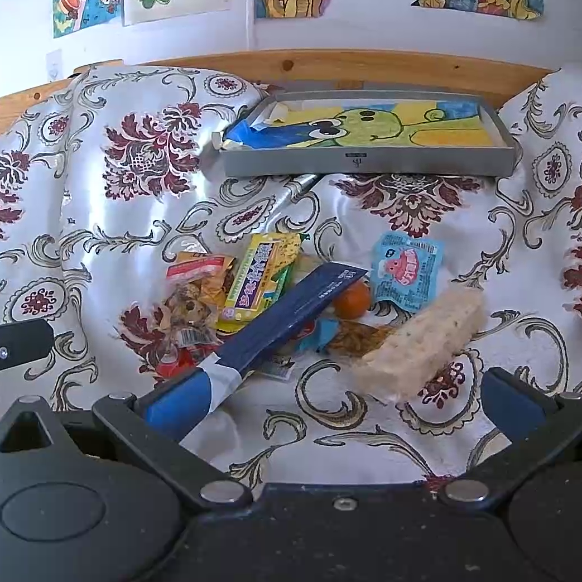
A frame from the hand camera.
In the camera view, does sliding the pale rice bar toward the long dark blue packet near (297, 316) mean moving it left or right?
=> left
To guide a person at the camera from the long dark blue packet near (297, 316) to the pale rice bar, do I say go right or left?
=> right
Where, left or right, would the light blue pouch be in a top-bottom flipped copy of the picture?
=> right
Of the two upright gridlines in a rule-of-thirds overlay, which one, right or left, is closer to the light blue pouch?
=> right
